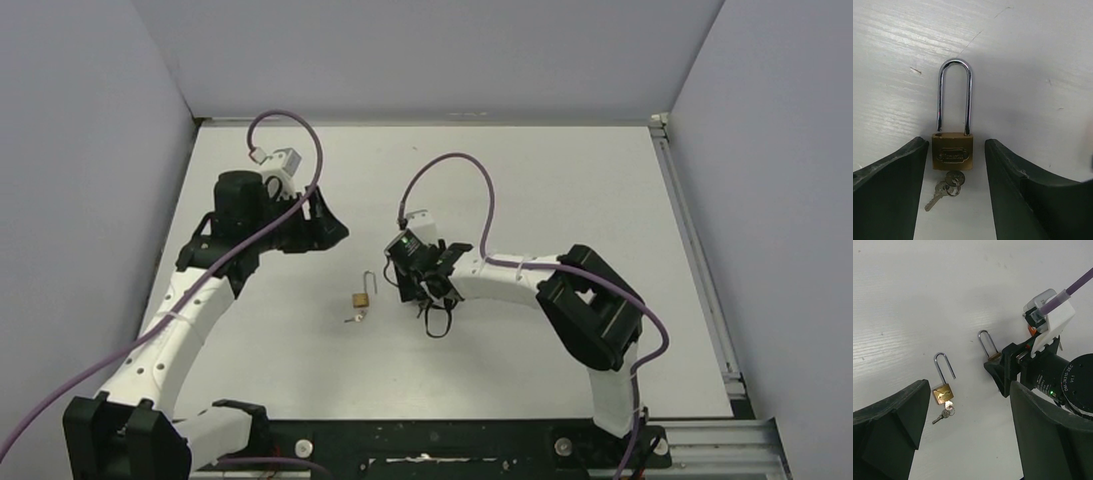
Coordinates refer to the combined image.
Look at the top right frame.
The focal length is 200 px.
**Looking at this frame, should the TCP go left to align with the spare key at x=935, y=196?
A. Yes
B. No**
A.

